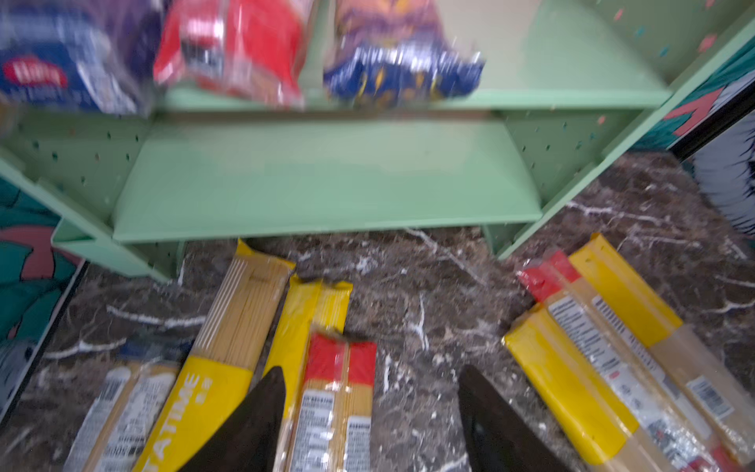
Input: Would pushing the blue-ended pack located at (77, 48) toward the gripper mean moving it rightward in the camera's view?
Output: yes
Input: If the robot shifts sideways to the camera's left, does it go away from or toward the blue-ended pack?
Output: toward
